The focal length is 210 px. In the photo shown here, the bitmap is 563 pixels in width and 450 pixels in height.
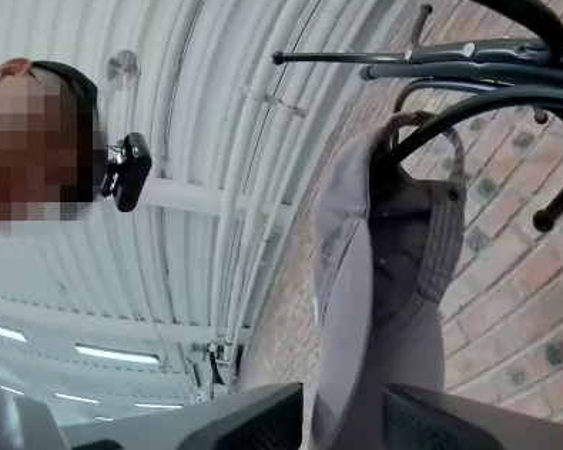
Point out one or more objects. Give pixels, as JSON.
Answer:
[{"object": "brim", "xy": [371, 316]}]

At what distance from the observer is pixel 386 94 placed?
761 mm

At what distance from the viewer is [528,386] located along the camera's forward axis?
0.405ft

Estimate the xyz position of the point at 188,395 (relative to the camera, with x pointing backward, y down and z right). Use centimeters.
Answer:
(-397.8, 364.9, -235.9)

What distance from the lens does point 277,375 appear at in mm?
1235

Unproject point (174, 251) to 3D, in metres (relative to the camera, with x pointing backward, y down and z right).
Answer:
(-2.114, 0.222, -1.052)

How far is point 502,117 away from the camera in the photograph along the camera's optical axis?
29.4cm

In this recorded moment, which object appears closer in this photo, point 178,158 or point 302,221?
point 302,221

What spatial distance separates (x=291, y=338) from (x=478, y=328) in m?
1.030

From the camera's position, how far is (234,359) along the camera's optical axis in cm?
264.8

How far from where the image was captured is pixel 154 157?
1.617 meters

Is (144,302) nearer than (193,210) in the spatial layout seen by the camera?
No

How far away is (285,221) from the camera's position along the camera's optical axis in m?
1.594

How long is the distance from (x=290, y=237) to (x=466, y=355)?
1.338 metres

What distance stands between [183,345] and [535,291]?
3866 millimetres

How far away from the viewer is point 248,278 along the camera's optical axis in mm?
1824

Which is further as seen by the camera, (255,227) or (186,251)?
(186,251)

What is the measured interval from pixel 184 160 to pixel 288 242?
0.992 meters
